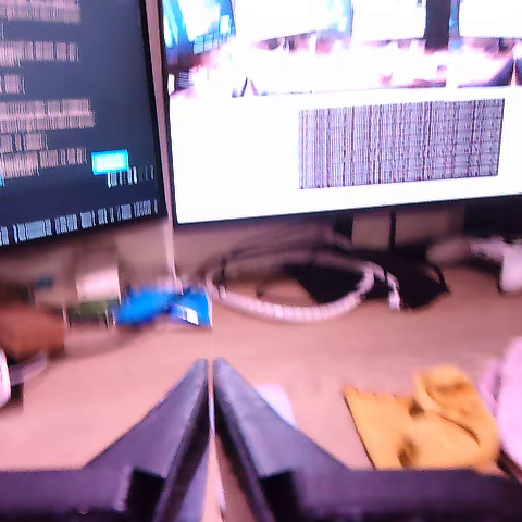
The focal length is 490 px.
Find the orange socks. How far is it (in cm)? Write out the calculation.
Pixel: (425, 418)
Opposite edges: (362, 441), (489, 412)
Apparent size = √((489 - 362)² + (441 - 412)²) = 130 px
True size ≈ 8.9 cm
Distance = focal length · true size / apparent size = 490 · 8.9 / 130 = 33.5 cm
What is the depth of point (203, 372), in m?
0.121
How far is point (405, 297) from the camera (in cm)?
51.9
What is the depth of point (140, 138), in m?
0.569
